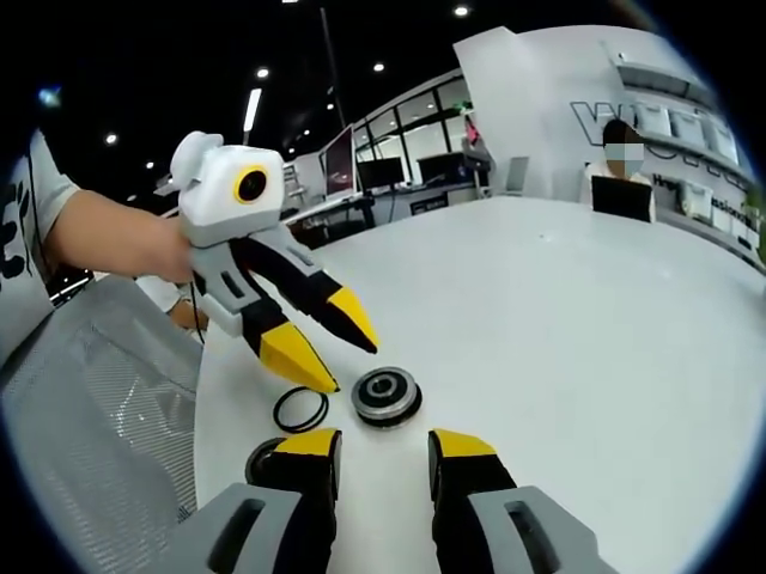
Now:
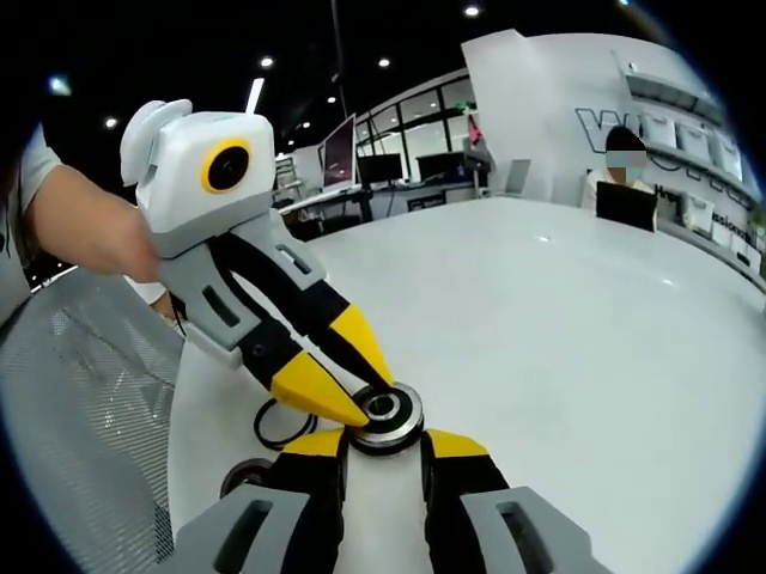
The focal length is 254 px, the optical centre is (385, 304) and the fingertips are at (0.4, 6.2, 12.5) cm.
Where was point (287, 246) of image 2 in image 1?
[294, 248]
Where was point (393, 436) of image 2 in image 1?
[391, 409]
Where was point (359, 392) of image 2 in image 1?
[365, 376]
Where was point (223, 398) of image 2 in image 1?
[243, 387]
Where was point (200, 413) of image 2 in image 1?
[223, 403]
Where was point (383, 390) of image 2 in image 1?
[383, 373]
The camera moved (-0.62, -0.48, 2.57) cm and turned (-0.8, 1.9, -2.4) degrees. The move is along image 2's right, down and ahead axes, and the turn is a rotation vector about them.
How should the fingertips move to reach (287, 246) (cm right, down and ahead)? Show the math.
Same point in image 1: (294, 248)
Lens distortion: small
With the camera's turn undone = (294, 248) rotated by (0.8, -1.9, 2.4) degrees = (287, 240)
Parallax in y = 240 - 246 = -6 px, too small to triangulate
Estimated depth: about 13.8 cm
Right of the camera: about -5.7 cm
Down from the camera: about -3.4 cm
Offset = (right, down, depth) - fingertips = (-5.7, -3.4, 13.8) - (0.4, 6.2, 12.5) = (-6.1, -9.6, 1.3) cm
Between the fingers? no
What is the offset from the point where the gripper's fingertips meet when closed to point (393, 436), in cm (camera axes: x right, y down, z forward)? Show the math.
Same point in image 1: (391, 409)
Lens distortion: too large to triangulate
Estimated depth: about 11.0 cm
Right of the camera: about 0.4 cm
Down from the camera: about 6.3 cm
Offset = (right, down, depth) - fingertips = (0.4, 6.3, 11.0) - (0.4, 6.2, 12.5) = (0.0, 0.1, -1.5) cm
Between the fingers? yes
